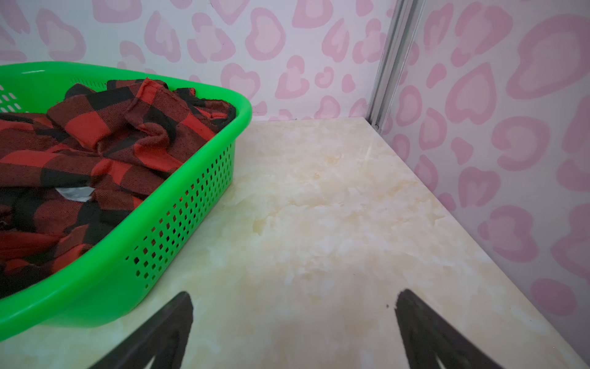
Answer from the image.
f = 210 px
Suppose the image is cut down the middle and the two halves trade places. Would the part of the plaid shirt located at (x=115, y=139) then sit in the left-hand half?
no
To drag the plaid shirt located at (x=115, y=139) toward the middle of the image, which side of it do you hold, left or right?
right
